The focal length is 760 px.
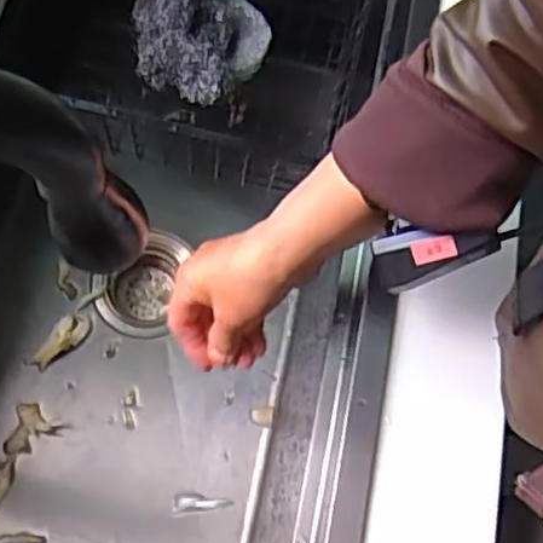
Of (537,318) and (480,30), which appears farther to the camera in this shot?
(537,318)

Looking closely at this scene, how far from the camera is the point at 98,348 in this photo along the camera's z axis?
726 mm

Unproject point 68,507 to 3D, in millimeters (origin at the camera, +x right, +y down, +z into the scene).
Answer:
(-182, 206, 683)

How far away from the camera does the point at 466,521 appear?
505mm

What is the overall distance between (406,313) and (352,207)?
0.110 m

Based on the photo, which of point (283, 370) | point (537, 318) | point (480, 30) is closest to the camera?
point (480, 30)

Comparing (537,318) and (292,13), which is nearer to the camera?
(537,318)

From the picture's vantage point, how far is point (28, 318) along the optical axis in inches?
28.49

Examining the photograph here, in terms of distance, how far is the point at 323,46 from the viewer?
2.509 feet

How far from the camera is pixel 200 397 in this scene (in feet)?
2.365

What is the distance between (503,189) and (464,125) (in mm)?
45

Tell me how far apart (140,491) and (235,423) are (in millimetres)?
103

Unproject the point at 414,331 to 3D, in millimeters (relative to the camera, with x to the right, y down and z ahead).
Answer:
(95, 39, 527)

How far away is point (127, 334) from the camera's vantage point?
73.2 cm

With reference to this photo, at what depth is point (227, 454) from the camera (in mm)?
705

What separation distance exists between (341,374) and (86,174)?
1.016 ft

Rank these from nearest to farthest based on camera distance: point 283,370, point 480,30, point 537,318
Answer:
point 480,30 < point 537,318 < point 283,370

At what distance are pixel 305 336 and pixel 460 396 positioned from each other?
186 millimetres

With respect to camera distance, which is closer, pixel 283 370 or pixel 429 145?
pixel 429 145

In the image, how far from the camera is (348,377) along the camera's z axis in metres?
0.533

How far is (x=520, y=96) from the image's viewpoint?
374mm

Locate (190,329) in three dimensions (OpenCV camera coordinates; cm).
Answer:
(-6.2, 4.1, 56.7)

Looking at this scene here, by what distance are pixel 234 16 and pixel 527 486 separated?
0.504 metres
